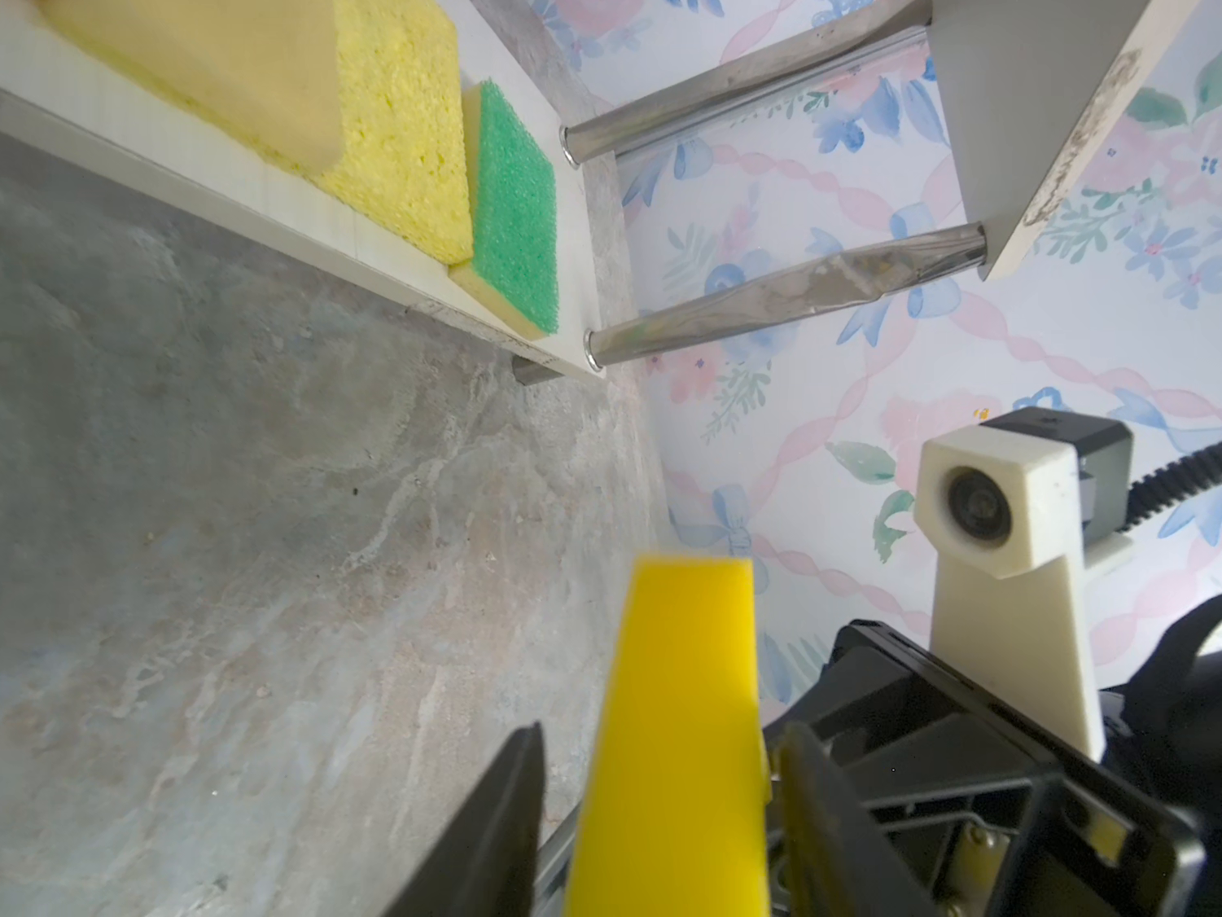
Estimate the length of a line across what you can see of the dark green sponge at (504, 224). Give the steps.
True size ~ 12.3 cm
Edge pixels: (504, 97), (504, 321)
Apparent size = 321 - 97 = 224 px
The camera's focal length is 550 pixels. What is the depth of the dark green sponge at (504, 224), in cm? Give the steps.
Distance from the camera = focal length * true size / apparent size = 550 * 12.3 / 224 = 30.2 cm
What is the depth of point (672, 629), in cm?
10.2
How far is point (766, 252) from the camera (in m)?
0.772
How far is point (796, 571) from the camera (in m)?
0.729
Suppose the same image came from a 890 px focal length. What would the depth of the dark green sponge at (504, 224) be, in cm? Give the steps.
Distance from the camera = focal length * true size / apparent size = 890 * 12.3 / 224 = 48.9 cm
